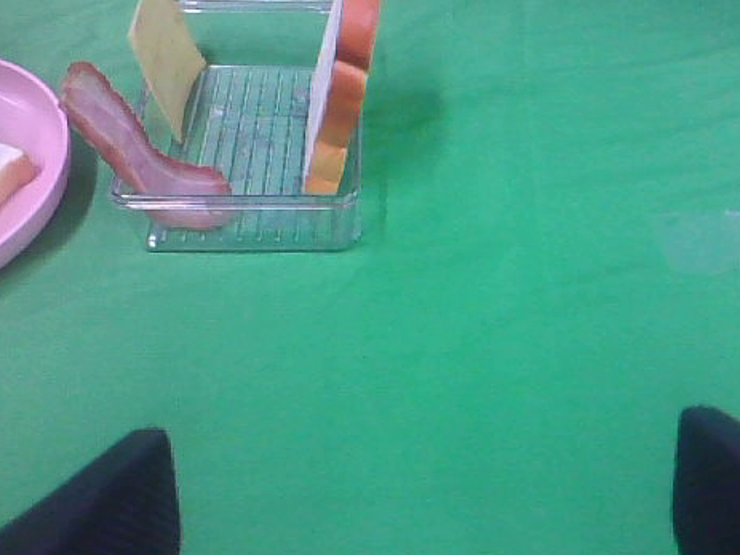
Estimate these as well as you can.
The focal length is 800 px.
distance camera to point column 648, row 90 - 55.5 centimetres
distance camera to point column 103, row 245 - 47.1 centimetres
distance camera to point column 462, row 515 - 36.7 centimetres
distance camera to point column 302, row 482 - 37.8 centimetres
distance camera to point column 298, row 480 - 37.9 centimetres
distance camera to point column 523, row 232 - 47.3 centimetres
